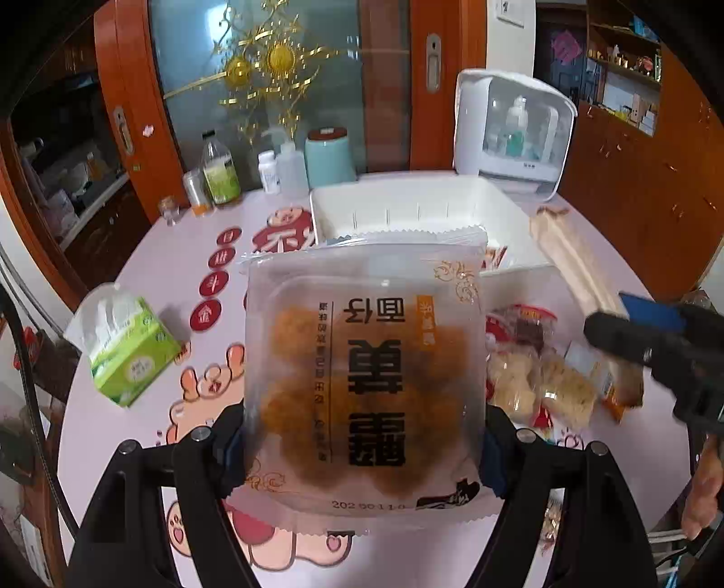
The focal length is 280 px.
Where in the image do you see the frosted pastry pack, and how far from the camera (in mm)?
[364, 375], 79 mm

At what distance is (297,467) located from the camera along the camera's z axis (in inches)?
2.83

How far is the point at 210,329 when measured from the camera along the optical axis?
0.35m

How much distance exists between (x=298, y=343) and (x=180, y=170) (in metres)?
0.73

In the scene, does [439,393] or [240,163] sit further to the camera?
[240,163]

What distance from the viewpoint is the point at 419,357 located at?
0.08m

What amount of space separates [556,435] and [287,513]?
0.30 metres

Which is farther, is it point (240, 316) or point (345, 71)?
point (345, 71)

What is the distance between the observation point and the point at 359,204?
1.462 ft

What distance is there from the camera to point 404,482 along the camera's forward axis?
7.0 cm

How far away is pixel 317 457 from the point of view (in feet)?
0.24

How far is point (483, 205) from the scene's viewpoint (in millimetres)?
454

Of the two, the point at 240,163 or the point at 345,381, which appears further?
the point at 240,163

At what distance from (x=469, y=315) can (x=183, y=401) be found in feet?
1.11

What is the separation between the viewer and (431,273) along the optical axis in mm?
92

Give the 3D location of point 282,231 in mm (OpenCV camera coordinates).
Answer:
(-145, -139, 492)

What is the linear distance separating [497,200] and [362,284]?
433mm

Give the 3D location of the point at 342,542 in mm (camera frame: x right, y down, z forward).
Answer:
(-16, 215, 185)
